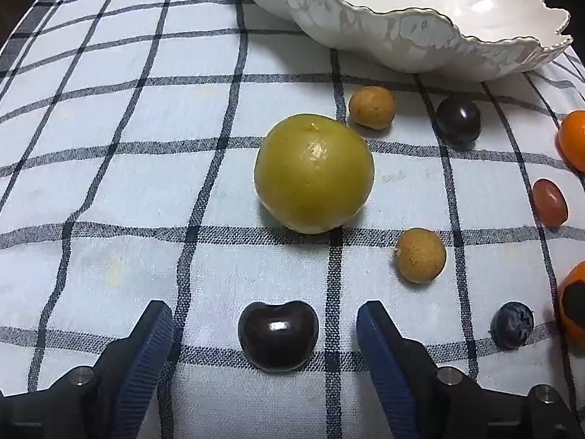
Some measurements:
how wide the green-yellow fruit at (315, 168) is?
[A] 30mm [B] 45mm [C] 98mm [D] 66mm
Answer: B
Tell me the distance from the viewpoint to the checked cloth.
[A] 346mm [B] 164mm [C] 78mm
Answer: B
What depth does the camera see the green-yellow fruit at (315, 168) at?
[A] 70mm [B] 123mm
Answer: B
